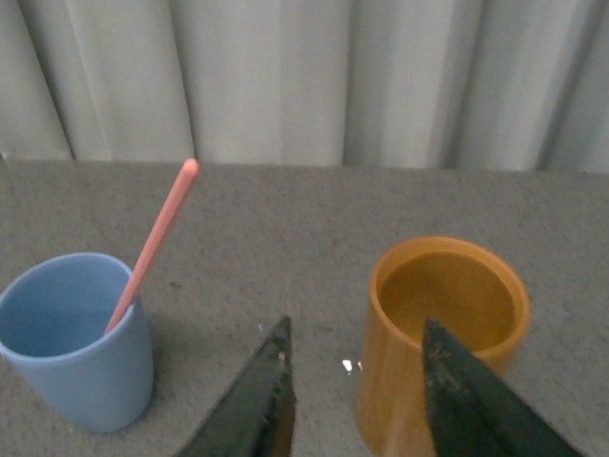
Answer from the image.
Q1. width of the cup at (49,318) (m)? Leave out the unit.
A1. 0.075

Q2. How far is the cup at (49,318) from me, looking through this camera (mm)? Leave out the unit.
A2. 312

